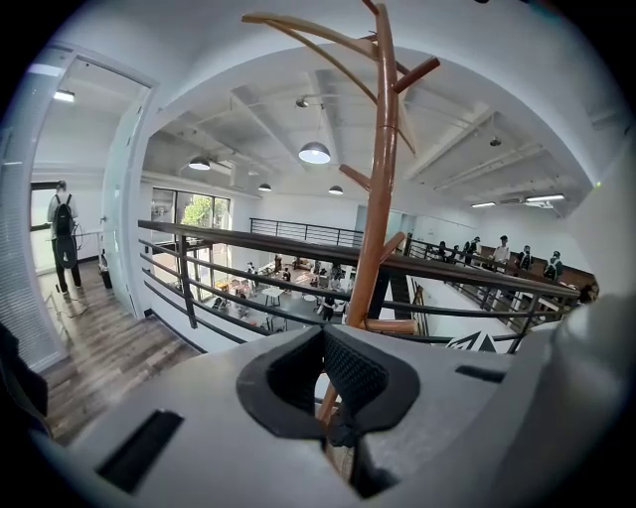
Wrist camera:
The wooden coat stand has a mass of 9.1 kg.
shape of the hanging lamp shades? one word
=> Dome
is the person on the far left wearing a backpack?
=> Yes, the person on the far left has a black backpack on.
the depth at the spot at pixel <220, 333>? No need to be exact.
=> 96 cm
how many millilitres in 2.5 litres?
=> There are 2500 millilitres in 2.5 litres.
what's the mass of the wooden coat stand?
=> The wooden coat stand has a mass of 9.1 kg.
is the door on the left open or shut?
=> It's open
